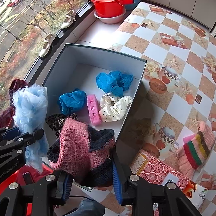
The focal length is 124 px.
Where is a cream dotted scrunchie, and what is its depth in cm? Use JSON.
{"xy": [114, 106], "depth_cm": 25.7}
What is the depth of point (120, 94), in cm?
26.9
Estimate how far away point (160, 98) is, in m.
0.281
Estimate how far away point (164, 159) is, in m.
0.261
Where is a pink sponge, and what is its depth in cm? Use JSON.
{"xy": [94, 109], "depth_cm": 27.8}
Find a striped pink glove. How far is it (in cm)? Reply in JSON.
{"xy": [196, 148], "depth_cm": 21.0}
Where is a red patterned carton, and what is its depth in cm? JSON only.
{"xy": [160, 169], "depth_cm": 13.6}
